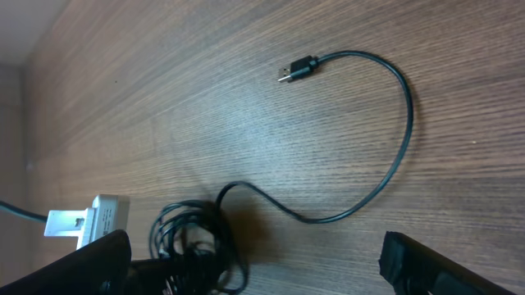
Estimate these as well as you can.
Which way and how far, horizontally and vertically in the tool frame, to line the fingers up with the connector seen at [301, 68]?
3.2 cm right / 4.1 cm up.
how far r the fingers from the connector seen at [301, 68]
About 15.1 cm.
